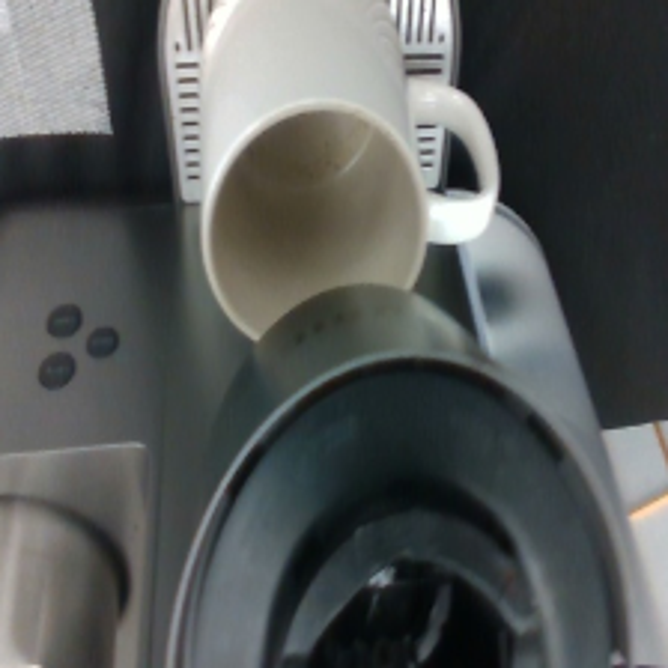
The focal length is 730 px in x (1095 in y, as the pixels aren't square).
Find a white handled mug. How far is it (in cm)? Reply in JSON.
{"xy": [311, 177], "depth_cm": 38.7}
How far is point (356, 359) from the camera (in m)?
0.158
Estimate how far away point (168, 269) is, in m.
0.376
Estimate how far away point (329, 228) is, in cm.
37.5
